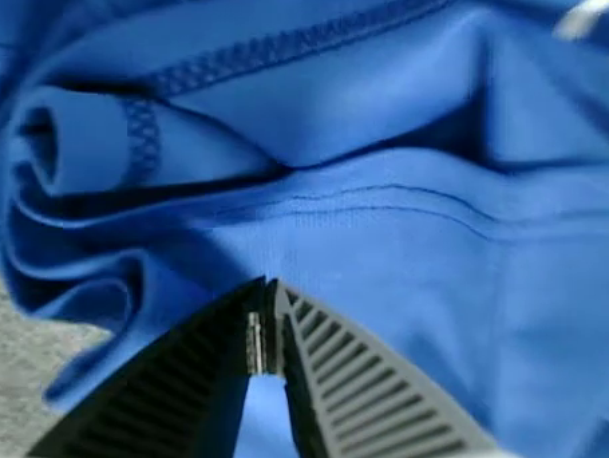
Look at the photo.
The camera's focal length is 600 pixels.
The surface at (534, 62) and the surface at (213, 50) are 6.2 centimeters apart.
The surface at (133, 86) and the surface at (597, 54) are 9.4 centimeters apart.
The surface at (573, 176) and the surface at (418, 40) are 4.1 centimeters apart.
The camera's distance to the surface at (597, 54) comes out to 12.4 centimeters.
